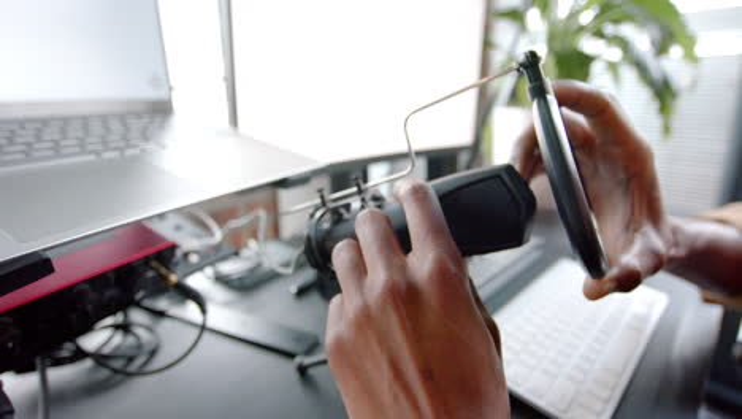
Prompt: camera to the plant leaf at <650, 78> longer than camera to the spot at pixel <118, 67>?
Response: yes

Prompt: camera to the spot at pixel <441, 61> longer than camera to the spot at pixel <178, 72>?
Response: yes

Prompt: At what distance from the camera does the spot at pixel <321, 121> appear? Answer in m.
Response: 0.356

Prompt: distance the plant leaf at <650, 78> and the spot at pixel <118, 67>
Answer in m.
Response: 0.555

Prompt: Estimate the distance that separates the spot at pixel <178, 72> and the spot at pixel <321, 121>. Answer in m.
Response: 0.108

